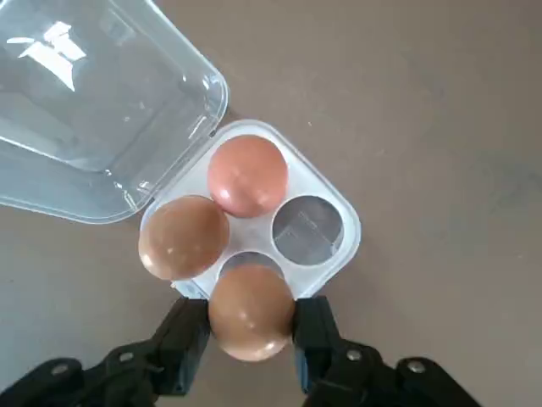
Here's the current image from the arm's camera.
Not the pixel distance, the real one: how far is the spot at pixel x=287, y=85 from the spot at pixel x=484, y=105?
12.4 centimeters
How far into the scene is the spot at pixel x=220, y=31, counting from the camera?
20.3 centimeters
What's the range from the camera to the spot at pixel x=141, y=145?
17.9 centimeters
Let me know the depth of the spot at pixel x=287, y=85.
20.6 centimeters
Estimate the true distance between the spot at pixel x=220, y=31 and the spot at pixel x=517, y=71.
18.4 centimeters
